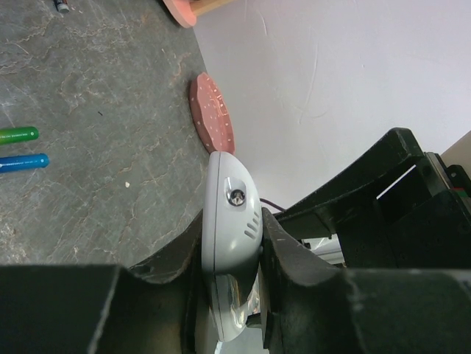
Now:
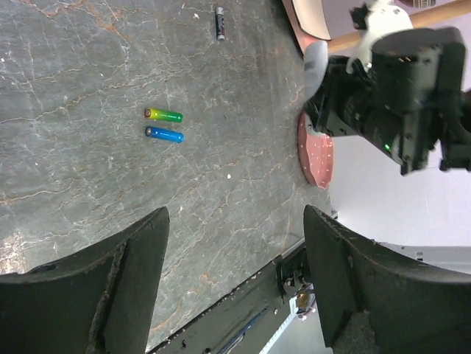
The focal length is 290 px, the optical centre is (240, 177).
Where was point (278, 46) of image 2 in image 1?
[143, 11]
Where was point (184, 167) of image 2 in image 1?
[63, 196]
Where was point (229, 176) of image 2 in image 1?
[127, 184]
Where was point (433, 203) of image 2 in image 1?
[326, 147]
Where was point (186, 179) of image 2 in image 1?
[71, 210]
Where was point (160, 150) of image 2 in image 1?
[17, 186]
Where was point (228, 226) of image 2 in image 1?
[143, 242]
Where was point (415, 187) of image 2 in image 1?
[310, 137]
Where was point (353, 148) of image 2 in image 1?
[248, 111]
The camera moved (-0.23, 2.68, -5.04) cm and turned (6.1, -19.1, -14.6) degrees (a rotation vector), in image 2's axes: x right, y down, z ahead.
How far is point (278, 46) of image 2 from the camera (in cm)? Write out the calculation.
In image 1: (143, 11)
Lens distortion: small
Corrected for the turn = (143, 11) rotated by (-6.1, 19.1, 14.6) degrees = (281, 48)
Shift in x = 281 - 278 = 3 px, too small to triangulate
Depth: about 55.0 cm
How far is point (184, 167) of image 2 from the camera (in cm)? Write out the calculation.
In image 1: (63, 196)
Lens distortion: small
Corrected for the turn = (63, 196) rotated by (-6.1, 19.1, 14.6) degrees = (173, 194)
Shift in y = 194 - 167 = 27 px
Pixels from centre = 194 - 177 = 17 px
Depth = (focal length * move down - pixels from centre * move ahead) / shift = (290 * 2.68 - 17 * (-5.04)) / 27 = (777.2 - (-85.68)) / 27 = 862.88 / 27 = 32.0 cm
